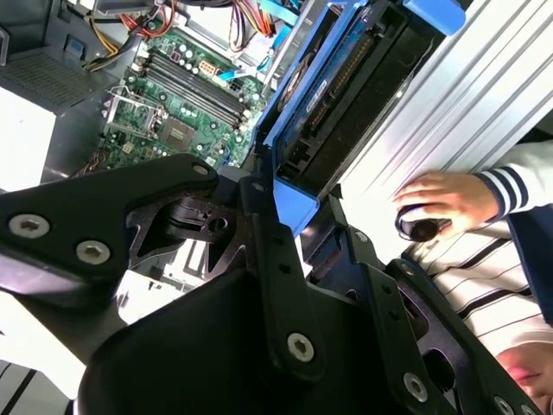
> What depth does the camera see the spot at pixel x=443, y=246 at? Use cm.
70.8cm
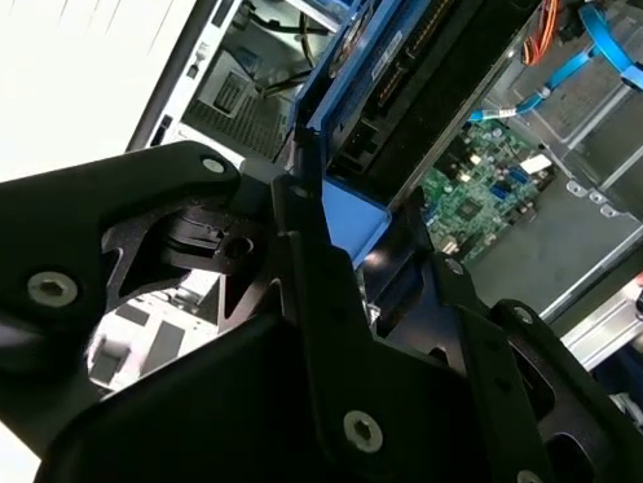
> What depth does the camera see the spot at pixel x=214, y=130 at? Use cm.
35.0cm
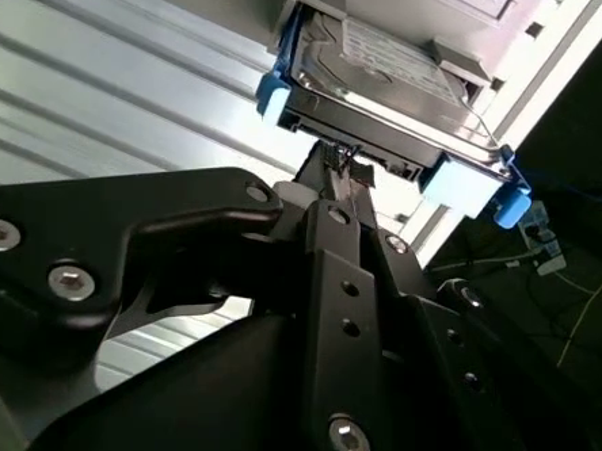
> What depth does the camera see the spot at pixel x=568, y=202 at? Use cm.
130.1cm
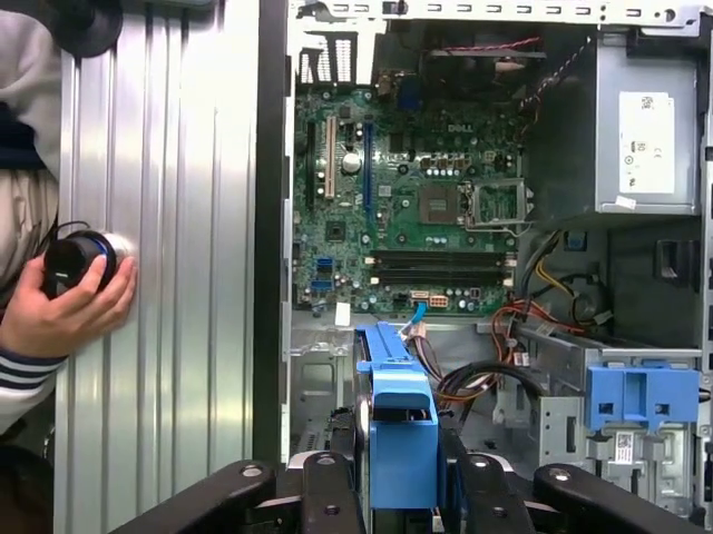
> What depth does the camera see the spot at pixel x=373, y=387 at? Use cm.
14.0cm
